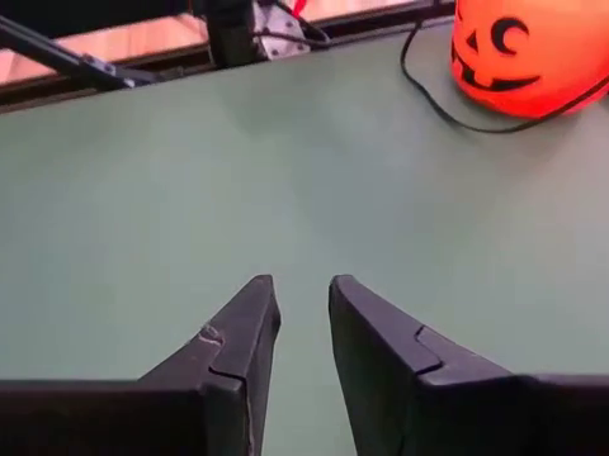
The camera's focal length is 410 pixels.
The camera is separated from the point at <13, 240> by 37 centimeters.
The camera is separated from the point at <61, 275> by 35 centimeters.
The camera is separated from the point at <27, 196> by 41 centimeters.
